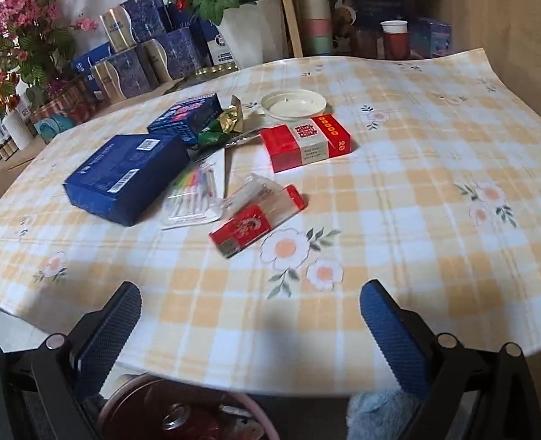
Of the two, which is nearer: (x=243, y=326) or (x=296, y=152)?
(x=243, y=326)

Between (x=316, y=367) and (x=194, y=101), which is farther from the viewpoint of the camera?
(x=194, y=101)

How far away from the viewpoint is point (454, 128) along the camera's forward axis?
0.286 m

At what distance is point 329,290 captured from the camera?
0.183 m

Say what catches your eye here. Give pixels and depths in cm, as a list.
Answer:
- large blue box (127, 175): 26.0 cm
- red box (307, 141): 27.0 cm
- small blue box (189, 117): 32.0 cm
- marker pack (194, 190): 27.4 cm
- checked table (429, 190): 22.5 cm
- brown bin (145, 408): 30.9 cm

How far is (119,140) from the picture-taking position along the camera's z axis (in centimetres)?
33.5

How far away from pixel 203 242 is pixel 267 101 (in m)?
0.242

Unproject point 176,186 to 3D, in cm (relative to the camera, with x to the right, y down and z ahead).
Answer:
(-10.4, -3.6, 28.8)

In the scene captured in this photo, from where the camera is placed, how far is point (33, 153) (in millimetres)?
764

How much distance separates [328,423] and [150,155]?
0.590 metres

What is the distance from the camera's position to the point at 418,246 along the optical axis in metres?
0.190

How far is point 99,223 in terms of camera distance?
281 millimetres

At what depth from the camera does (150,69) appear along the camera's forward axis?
0.726 m

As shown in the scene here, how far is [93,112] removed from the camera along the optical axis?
30.84 inches

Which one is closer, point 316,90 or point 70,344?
point 70,344

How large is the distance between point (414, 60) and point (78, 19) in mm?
1229

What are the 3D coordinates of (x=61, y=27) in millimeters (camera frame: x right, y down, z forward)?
(-853, -793, 659)

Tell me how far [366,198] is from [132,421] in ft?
1.418
